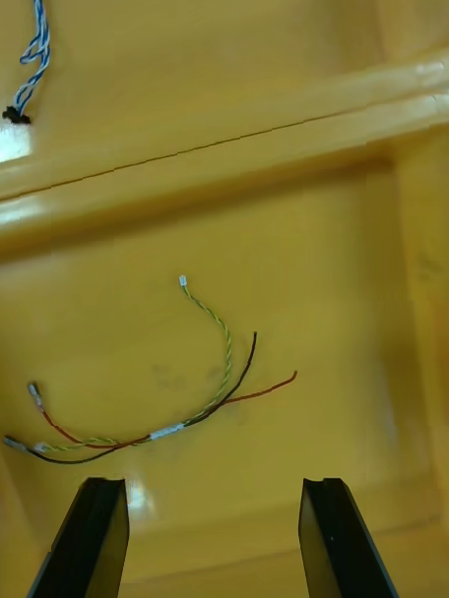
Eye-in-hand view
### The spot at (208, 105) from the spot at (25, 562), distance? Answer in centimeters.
34.0

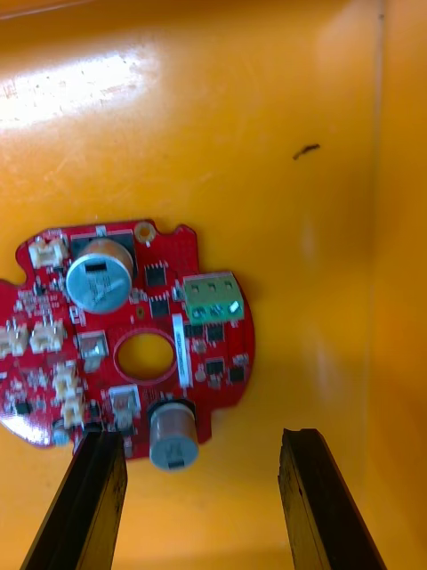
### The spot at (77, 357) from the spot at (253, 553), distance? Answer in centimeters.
14.0

